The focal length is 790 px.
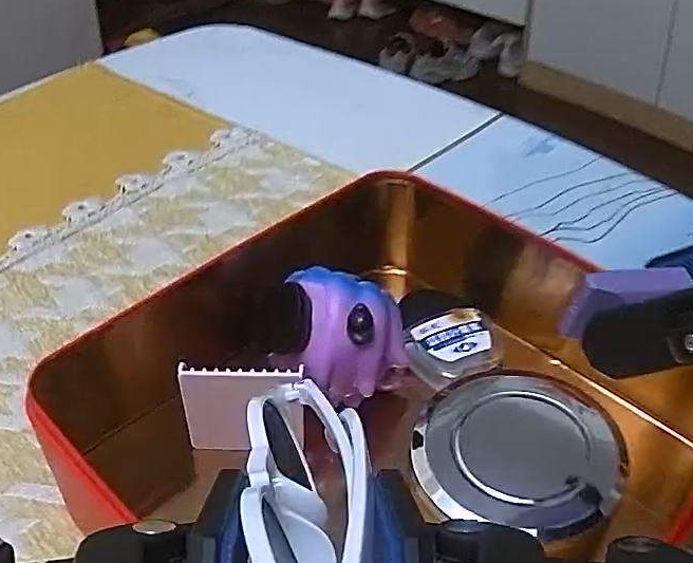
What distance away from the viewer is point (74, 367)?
0.832 feet

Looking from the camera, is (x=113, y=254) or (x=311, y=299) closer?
(x=311, y=299)

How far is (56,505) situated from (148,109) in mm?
309

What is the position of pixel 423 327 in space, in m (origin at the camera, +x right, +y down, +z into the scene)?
(0.030, 0.018, 0.314)

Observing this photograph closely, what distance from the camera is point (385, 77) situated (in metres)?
0.554

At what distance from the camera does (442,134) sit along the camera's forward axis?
0.493 metres

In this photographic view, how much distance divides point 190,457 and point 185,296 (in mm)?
60

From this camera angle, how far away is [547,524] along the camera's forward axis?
0.233 m

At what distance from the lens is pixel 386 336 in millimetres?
278

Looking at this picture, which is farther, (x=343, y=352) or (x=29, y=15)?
(x=29, y=15)

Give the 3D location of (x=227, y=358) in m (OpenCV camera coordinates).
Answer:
(-0.047, 0.031, 0.314)

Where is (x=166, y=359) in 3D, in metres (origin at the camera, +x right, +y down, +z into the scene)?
(-0.067, 0.029, 0.288)

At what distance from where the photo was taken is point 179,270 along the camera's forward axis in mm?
379

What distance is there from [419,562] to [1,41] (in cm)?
131.6

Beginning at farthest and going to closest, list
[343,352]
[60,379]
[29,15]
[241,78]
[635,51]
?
[635,51]
[29,15]
[241,78]
[343,352]
[60,379]

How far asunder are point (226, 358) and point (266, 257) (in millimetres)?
45

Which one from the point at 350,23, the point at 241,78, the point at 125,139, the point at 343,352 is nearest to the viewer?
the point at 343,352

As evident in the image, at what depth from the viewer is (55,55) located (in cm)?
129.8

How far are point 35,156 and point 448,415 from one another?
323 millimetres

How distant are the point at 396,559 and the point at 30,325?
0.943 feet

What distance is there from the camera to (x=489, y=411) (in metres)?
0.270

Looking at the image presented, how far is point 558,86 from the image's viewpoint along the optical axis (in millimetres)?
2134

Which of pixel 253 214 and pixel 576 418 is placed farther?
pixel 253 214
